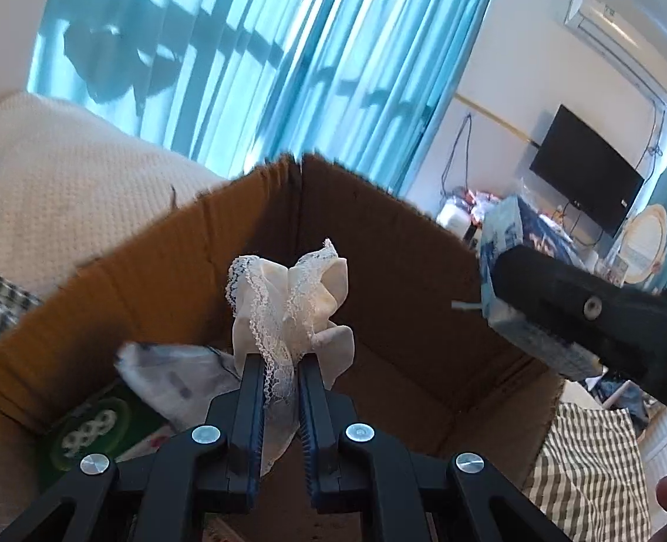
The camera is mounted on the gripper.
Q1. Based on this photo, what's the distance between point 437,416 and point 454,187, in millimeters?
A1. 1811 mm

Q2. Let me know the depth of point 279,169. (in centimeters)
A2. 23.3 cm

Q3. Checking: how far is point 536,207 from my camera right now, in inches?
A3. 66.6 in

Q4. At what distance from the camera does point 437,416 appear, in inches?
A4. 11.1 in

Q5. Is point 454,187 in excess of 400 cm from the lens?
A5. no

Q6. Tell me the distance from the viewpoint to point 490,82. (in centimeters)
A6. 163.2 cm

